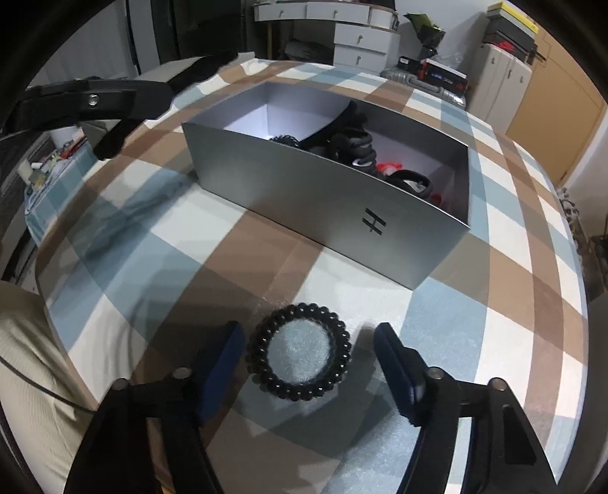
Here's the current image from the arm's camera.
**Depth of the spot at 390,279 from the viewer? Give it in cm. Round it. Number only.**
14

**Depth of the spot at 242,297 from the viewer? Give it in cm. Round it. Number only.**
13

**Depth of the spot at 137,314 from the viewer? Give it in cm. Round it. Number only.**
12

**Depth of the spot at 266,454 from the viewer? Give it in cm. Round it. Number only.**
9

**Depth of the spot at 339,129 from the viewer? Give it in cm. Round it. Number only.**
15

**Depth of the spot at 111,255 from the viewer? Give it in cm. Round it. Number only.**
14

